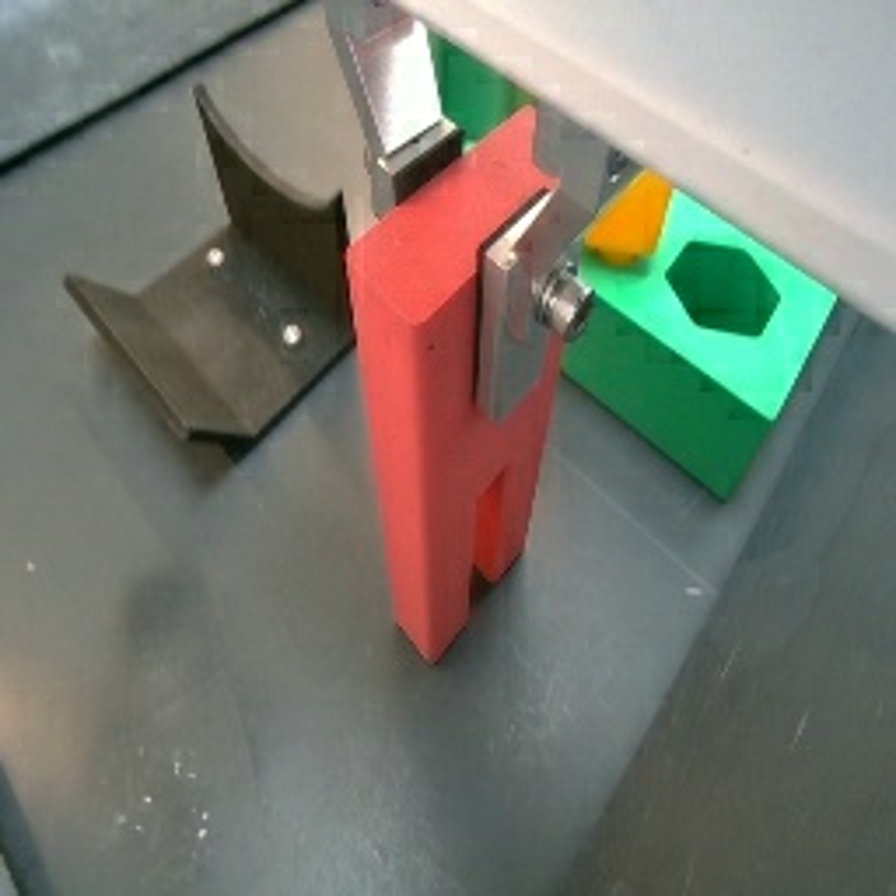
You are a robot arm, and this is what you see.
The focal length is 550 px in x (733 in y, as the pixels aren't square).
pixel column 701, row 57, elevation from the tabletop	7.8 inches
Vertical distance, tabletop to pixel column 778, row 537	0.8 inches
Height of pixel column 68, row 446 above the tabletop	0.0 inches
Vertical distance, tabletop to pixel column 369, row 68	6.7 inches
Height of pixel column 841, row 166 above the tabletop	7.7 inches
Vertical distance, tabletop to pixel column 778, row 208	7.5 inches
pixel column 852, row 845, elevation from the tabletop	2.5 inches
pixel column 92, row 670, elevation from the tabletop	0.0 inches
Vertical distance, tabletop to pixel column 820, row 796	2.2 inches
